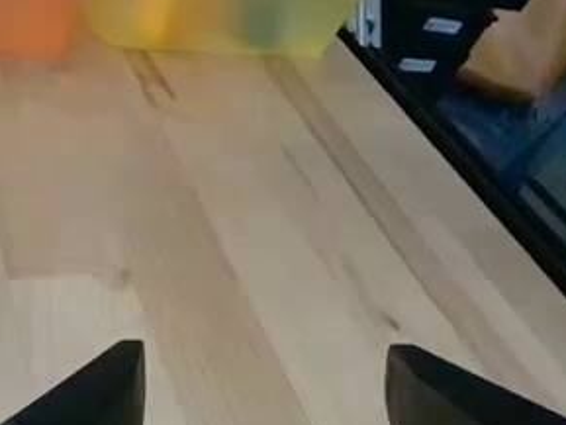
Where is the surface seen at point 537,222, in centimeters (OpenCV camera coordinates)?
(14.8, 0.7, 39.8)

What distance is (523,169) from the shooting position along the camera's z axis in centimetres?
106.5

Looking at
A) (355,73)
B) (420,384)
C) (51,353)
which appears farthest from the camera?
(355,73)

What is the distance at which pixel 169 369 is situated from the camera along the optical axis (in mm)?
222

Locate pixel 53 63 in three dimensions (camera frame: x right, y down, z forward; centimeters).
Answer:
(-12.4, -8.1, 33.5)

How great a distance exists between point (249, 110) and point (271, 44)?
0.242ft

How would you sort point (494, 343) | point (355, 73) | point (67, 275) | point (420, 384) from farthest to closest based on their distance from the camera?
1. point (355, 73)
2. point (494, 343)
3. point (67, 275)
4. point (420, 384)

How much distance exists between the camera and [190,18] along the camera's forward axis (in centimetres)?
38.1

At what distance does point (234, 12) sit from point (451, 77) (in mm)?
389

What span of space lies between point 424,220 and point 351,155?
5.7cm

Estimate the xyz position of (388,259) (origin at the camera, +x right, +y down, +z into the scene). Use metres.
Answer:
(0.050, 0.024, 0.319)

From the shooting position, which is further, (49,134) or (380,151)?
(380,151)

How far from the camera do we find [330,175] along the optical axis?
355 millimetres

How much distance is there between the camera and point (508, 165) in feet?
3.43

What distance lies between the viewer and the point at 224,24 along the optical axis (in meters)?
0.40

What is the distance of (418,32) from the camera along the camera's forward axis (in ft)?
2.13

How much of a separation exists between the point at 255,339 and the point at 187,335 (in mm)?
28

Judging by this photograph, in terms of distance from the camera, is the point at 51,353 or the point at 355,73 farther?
the point at 355,73

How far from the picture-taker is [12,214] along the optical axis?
0.809ft

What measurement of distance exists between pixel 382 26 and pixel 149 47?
308 millimetres

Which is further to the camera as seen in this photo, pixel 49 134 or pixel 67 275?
pixel 49 134

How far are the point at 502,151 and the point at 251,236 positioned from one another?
2.844ft

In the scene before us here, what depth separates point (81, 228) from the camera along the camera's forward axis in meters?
0.26
